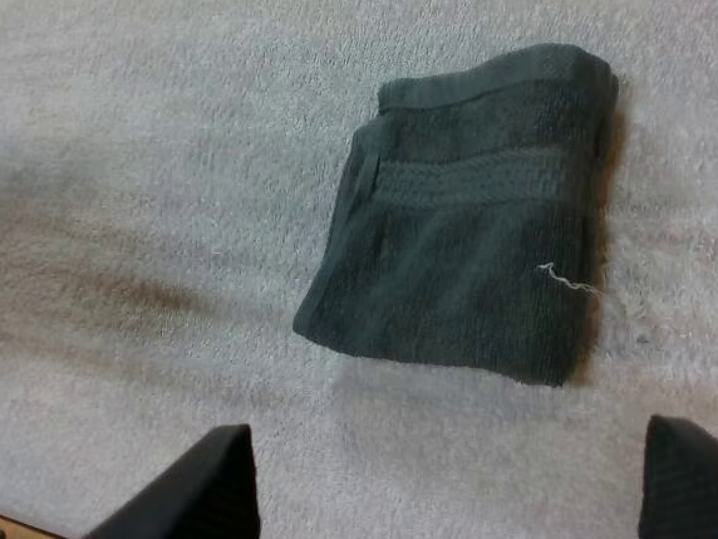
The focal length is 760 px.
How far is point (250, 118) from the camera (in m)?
0.449
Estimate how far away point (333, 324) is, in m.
0.375
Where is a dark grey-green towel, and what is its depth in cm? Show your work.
Location: (470, 184)
Opposite edges: (433, 363), (478, 66)
Apparent size = √((478 - 433)² + (363 - 66)²) = 300 px
Real size ≈ 14.5 cm
Depth = focal length · real size / apparent size = 760 · 14.5 / 300 = 36.7 cm
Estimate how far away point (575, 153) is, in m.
0.337
